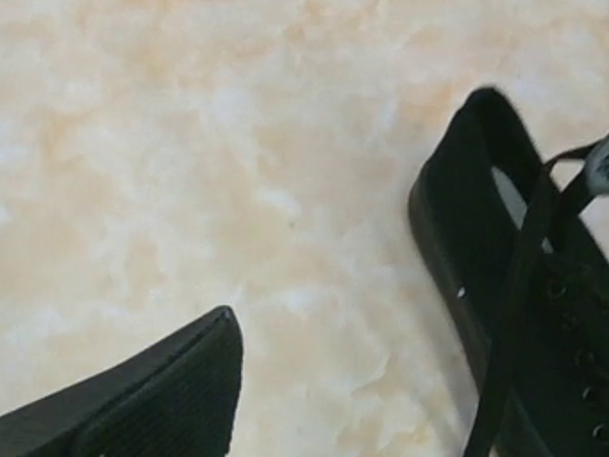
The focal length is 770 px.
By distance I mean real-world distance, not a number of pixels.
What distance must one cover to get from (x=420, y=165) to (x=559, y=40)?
16.2 cm

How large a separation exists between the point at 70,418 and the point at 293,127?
344 millimetres

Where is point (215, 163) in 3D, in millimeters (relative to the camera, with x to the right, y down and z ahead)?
(-43, -33, 409)

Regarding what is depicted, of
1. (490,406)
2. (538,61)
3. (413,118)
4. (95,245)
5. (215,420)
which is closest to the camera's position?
(215,420)

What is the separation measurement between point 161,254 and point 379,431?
129mm

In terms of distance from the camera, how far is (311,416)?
336 mm

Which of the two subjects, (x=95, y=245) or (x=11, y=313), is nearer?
(x=11, y=313)

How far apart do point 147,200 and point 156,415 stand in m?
0.299

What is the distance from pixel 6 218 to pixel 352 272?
0.518 feet

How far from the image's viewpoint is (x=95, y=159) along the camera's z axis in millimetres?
405

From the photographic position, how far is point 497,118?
36.0cm

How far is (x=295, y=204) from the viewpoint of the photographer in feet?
1.308

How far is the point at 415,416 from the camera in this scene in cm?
33.8

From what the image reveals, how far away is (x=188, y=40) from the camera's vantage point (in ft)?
1.508

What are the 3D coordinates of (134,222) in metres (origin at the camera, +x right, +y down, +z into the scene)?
(-0.077, -0.003, 0.385)

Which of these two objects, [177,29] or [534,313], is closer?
[534,313]

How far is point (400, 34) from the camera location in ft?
1.583

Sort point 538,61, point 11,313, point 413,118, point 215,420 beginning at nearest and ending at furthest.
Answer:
1. point 215,420
2. point 11,313
3. point 413,118
4. point 538,61

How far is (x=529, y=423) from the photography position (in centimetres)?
30.8

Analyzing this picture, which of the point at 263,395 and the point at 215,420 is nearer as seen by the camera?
the point at 215,420

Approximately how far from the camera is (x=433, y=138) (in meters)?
0.435

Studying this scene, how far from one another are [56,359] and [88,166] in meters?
0.102

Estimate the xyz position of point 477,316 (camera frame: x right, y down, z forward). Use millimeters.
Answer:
(77, 39, 337)
